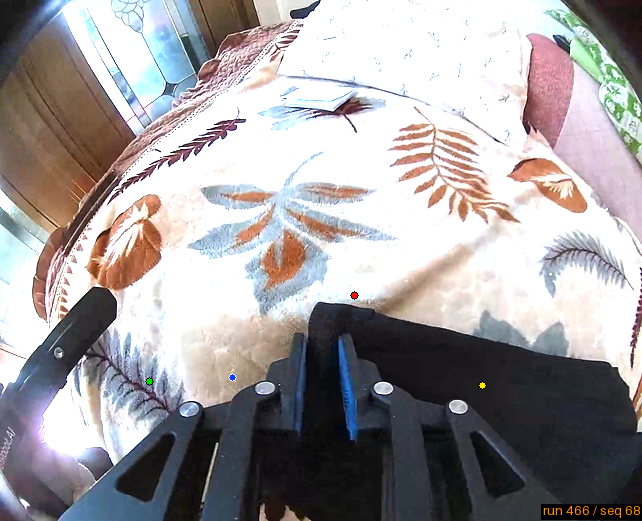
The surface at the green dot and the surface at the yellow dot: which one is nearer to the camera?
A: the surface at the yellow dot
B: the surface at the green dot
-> A
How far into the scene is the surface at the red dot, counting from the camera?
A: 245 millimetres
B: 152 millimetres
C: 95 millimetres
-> B
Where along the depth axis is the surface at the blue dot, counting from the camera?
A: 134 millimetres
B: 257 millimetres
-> A
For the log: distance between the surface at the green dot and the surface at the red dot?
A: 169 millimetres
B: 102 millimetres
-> A
